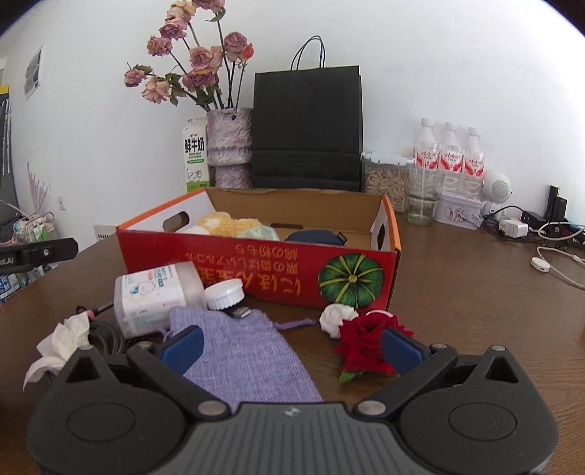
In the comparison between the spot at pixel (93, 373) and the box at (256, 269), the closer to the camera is the spot at pixel (93, 373).
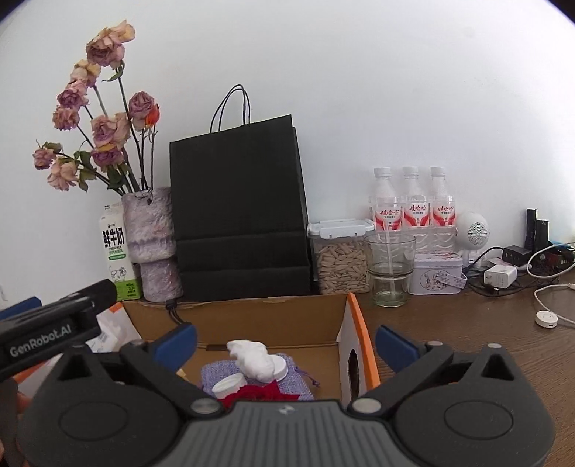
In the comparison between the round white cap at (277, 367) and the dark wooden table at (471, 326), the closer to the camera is the round white cap.
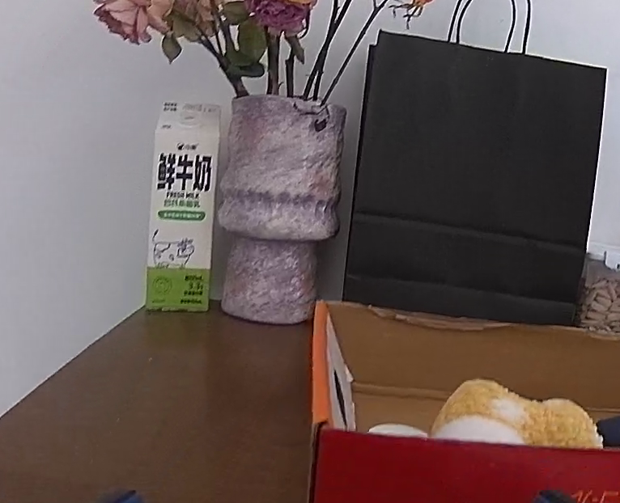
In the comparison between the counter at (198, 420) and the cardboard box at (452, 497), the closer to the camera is the cardboard box.
